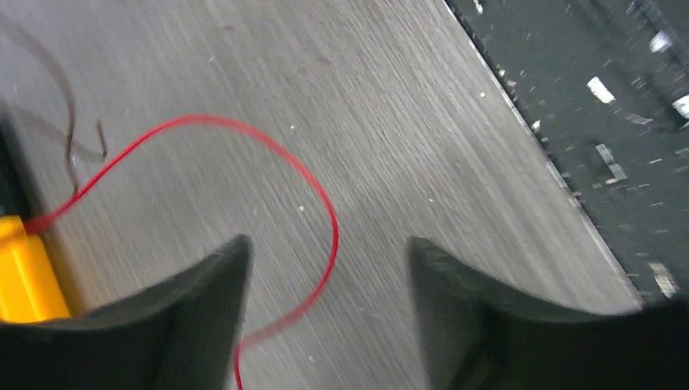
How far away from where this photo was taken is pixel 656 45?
15.7 centimetres

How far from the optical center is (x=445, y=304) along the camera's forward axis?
3.94 inches

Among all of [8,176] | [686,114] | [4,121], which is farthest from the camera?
[4,121]

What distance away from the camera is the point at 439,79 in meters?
0.19

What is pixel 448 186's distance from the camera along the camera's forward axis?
192 millimetres

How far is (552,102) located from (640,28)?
43mm

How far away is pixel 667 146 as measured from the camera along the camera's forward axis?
0.519ft

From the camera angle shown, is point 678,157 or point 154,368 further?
point 678,157

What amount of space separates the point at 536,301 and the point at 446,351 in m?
0.03

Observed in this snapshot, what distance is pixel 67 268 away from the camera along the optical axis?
305mm

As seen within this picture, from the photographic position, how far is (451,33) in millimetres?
187

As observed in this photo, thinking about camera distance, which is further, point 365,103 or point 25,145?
point 25,145

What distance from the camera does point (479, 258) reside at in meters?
0.19

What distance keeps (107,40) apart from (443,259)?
0.30m

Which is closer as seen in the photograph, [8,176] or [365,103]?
[365,103]

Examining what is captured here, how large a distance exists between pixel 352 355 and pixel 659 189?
176mm

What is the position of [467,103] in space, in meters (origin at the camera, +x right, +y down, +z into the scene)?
(0.063, -0.047, 0.186)

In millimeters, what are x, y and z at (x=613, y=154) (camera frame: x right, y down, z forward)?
(122, -18, 165)

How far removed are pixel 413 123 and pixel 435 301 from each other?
0.370 feet

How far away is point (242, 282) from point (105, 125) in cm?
22.6

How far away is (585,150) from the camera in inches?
6.65

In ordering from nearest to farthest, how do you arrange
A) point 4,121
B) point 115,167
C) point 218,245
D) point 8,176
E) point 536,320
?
point 536,320
point 218,245
point 115,167
point 8,176
point 4,121

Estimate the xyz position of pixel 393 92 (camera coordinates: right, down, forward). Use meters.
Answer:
(0.027, -0.056, 0.199)
